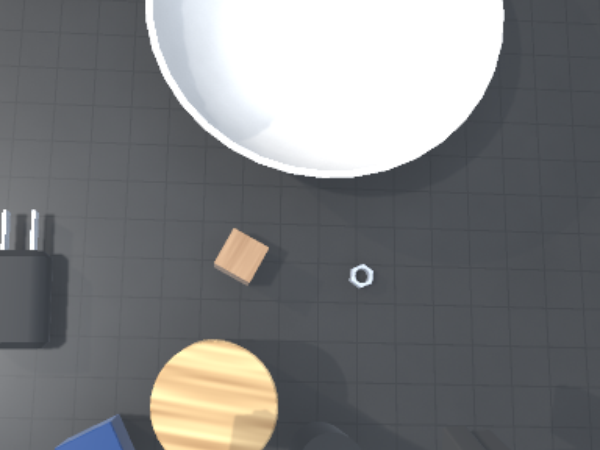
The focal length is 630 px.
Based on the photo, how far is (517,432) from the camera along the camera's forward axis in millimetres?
297

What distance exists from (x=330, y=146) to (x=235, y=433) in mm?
137

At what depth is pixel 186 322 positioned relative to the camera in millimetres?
284

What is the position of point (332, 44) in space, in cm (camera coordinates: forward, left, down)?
(31.2, -1.5, -8.9)

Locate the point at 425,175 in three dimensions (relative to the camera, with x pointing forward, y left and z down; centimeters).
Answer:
(31.2, -6.1, -2.4)

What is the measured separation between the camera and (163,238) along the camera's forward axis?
0.29m

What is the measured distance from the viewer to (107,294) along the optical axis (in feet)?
0.92

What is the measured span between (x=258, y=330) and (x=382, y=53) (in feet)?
0.49

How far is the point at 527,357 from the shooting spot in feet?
1.00

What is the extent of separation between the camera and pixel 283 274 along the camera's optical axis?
294 millimetres

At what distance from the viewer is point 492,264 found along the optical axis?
1.014ft

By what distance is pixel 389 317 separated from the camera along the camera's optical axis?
0.30 metres

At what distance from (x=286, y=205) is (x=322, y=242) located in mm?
25
